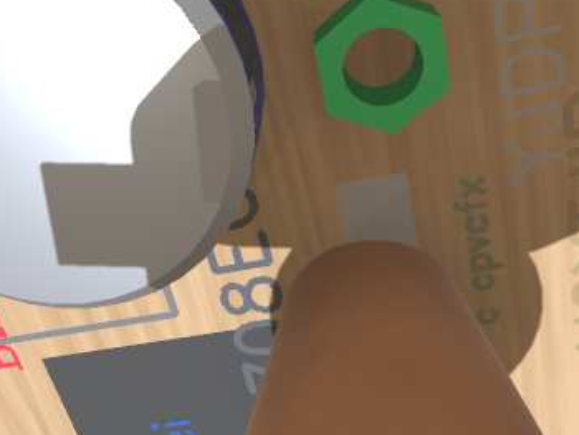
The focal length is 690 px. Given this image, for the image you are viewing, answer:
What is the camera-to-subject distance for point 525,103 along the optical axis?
15.9 cm

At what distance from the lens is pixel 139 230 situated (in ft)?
0.451

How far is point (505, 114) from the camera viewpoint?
16.0 centimetres

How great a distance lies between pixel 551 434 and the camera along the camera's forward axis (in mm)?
204

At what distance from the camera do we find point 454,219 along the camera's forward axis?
0.568ft

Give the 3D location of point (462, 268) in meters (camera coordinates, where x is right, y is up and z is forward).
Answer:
(0.044, -0.013, 0.180)

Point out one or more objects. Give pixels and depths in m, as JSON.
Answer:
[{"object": "nut", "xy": [399, 93], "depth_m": 0.150}, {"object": "cup", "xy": [417, 425], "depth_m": 0.107}, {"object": "can", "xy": [45, 91], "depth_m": 0.125}]

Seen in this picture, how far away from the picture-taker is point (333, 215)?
17.4 cm

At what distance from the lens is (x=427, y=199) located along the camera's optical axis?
17.1 cm

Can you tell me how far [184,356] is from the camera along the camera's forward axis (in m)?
0.196
